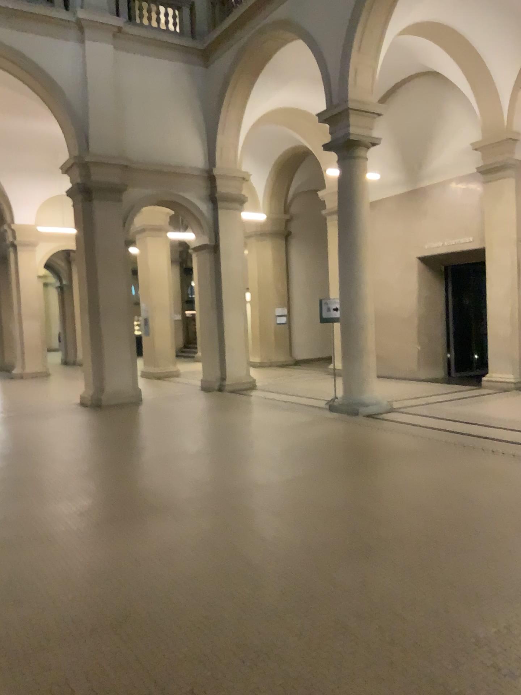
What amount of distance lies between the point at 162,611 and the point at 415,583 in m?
1.42

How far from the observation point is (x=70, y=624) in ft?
9.92

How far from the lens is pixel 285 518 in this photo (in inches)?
173

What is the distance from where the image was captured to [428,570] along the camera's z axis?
11.4ft

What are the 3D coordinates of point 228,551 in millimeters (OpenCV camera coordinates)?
(-208, 1401, 3854)

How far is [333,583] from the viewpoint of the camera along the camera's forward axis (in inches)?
132

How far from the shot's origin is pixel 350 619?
2.97m

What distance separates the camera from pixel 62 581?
352 cm

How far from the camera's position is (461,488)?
4.85 meters

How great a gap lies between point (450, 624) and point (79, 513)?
9.89 feet

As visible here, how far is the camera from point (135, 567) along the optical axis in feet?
12.0

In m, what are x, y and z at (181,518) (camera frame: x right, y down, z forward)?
(-0.60, 1.38, 4.49)

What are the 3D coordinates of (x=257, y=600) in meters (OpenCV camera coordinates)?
(-0.01, 1.43, 3.19)

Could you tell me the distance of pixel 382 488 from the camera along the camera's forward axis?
4941mm
